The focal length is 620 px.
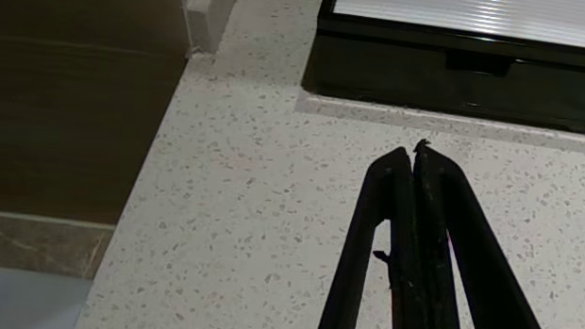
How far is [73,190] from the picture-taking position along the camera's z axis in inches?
25.30

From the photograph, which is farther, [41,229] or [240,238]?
[41,229]

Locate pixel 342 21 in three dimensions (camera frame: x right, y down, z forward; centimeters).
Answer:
(3.3, -9.0, 39.3)

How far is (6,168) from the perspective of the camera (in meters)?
0.63

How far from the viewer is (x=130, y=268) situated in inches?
14.16

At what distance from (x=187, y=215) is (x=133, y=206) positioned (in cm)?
3.4

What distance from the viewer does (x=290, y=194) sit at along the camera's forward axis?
39.0 centimetres

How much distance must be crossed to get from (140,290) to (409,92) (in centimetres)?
21.9

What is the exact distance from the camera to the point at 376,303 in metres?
0.34

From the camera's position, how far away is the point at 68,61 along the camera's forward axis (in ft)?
1.65

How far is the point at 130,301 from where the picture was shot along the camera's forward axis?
34.7 cm

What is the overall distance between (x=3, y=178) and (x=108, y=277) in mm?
347

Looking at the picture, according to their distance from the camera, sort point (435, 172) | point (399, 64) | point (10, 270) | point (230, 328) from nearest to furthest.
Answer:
point (435, 172)
point (230, 328)
point (399, 64)
point (10, 270)

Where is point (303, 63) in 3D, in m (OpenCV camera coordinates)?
(0.009, -0.075, 0.469)

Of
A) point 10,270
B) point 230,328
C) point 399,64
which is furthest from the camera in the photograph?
point 10,270

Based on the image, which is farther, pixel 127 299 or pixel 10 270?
pixel 10 270

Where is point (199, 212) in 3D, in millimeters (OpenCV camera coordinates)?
(-56, 30, 383)

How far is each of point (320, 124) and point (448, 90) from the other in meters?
0.09

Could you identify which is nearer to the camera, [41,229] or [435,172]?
[435,172]

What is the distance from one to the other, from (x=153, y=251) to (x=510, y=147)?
245 millimetres

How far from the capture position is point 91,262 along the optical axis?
658 millimetres

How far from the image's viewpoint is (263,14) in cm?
50.8

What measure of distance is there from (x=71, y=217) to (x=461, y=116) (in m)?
0.44
